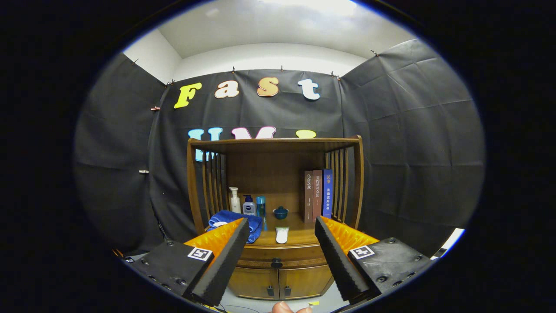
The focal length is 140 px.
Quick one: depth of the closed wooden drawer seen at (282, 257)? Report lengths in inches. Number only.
14.2
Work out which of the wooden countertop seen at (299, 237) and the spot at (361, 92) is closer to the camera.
wooden countertop seen at (299, 237)
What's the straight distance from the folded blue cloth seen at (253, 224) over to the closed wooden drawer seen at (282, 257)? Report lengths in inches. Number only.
6.6
